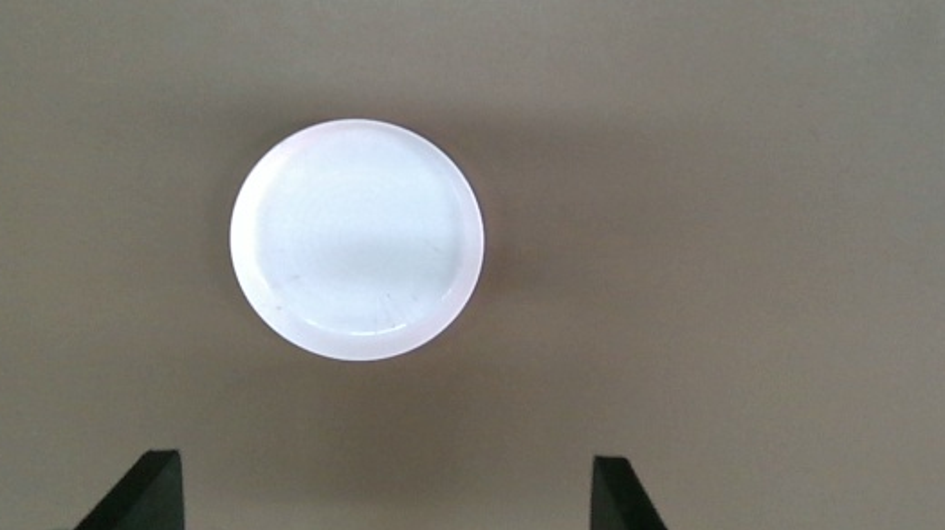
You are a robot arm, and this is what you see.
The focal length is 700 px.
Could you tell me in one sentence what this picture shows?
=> A round, shallow white dish sits on a plain brownish surface, with the two dark tips of a gripper showing at the bottom edge.
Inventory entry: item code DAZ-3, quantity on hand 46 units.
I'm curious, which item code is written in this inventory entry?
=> DAZ-3
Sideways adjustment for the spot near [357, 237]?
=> 4.6 centimeters to the left, roughly.
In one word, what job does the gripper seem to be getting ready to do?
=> Grasping
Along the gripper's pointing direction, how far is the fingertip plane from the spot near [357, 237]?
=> Still 36.6 centimeters.
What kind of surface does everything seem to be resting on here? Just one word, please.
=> Tabletop
